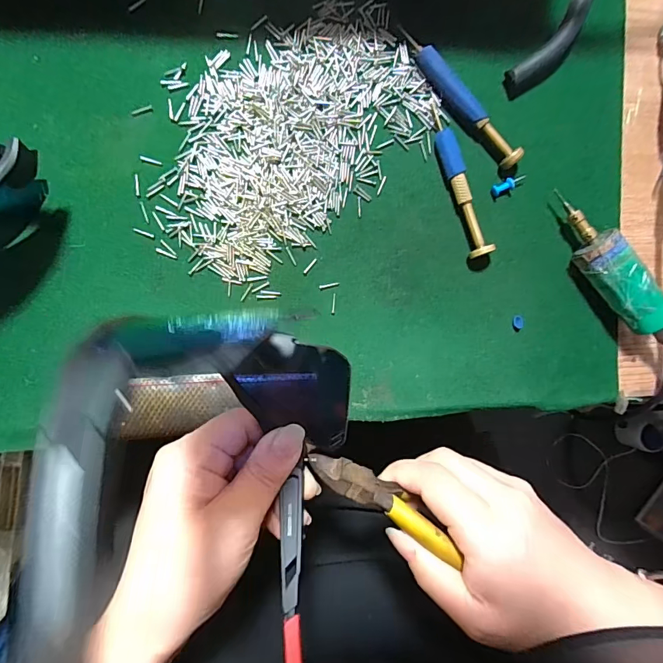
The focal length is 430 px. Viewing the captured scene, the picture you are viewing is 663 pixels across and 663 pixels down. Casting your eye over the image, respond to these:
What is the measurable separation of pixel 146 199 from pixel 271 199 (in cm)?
7.1

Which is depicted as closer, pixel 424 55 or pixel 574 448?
pixel 424 55

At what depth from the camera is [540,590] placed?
0.183 m

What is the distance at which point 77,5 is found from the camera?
0.372 m

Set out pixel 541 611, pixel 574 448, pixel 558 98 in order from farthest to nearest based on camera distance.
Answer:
pixel 574 448, pixel 558 98, pixel 541 611

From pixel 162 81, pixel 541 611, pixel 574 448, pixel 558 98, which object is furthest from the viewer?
pixel 574 448

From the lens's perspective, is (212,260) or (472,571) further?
(212,260)

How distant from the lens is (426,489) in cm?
21.0

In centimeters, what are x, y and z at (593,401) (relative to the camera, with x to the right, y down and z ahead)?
(17.2, 4.6, 27.9)

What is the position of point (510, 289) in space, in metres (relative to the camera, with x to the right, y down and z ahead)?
(0.115, -0.027, 0.274)

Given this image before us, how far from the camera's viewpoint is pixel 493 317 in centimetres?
27.4

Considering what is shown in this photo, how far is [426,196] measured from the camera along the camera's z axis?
26.6 cm

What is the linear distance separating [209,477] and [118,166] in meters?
0.180

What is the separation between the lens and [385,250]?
26.3 centimetres

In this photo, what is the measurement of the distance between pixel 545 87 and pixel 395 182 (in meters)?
0.116

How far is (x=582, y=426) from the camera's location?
115.1cm

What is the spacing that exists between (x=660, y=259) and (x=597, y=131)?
0.095m

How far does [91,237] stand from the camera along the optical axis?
0.243 metres

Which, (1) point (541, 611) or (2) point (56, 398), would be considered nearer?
(1) point (541, 611)

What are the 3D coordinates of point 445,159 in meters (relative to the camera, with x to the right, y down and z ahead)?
(0.069, -0.104, 0.258)

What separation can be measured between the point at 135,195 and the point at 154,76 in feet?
0.223

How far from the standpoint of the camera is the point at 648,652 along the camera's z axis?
18.9 centimetres

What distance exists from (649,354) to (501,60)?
218 mm
